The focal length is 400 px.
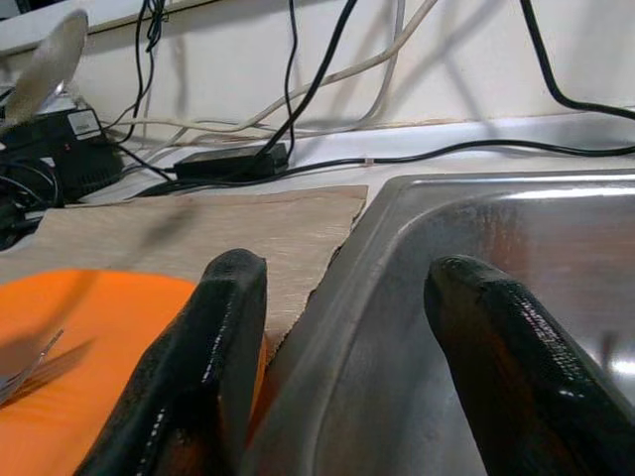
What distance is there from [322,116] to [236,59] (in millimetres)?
124

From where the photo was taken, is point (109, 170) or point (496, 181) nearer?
point (496, 181)

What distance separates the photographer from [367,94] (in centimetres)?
44.4

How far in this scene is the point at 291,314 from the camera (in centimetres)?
21.1

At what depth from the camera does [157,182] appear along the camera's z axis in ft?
1.696

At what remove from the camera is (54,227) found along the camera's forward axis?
1.346 ft

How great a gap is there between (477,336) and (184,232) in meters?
0.320

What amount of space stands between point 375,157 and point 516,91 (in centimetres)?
15.5

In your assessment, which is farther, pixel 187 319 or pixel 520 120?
pixel 520 120

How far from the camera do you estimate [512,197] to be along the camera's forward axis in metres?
0.327

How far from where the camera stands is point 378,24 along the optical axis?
403mm

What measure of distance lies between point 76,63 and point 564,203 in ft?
1.127

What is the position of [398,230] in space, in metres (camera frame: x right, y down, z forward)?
(0.061, -0.001, 0.299)

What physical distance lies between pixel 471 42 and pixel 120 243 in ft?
1.271

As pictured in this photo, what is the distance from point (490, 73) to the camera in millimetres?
396

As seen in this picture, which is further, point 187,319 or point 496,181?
point 496,181

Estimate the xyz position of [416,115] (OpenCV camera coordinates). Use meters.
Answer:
(0.109, -0.129, 0.440)

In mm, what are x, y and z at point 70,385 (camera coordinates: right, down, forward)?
(-115, 72, 183)

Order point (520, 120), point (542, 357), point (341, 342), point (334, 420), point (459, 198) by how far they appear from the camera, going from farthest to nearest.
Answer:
point (520, 120) > point (459, 198) > point (341, 342) > point (334, 420) > point (542, 357)

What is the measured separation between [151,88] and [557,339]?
1.930ft

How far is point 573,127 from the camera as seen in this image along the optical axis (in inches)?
14.92

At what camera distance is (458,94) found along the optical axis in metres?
0.415

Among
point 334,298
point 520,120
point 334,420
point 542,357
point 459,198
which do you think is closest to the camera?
point 542,357
